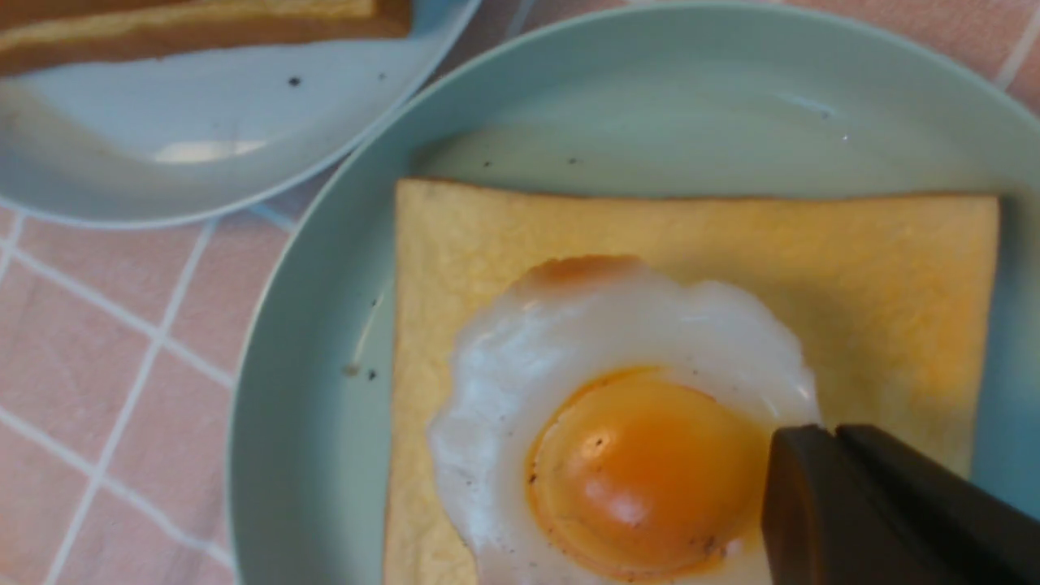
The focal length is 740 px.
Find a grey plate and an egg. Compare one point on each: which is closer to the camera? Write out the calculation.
Grey plate: at (699, 98), depth ≈ 17.0 cm
Egg: at (634, 376), depth ≈ 11.9 cm
Depths: 11.9 < 17.0
Closer to the camera: egg
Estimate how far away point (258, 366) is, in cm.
16.8
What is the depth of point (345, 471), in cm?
18.3
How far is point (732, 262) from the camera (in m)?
0.15
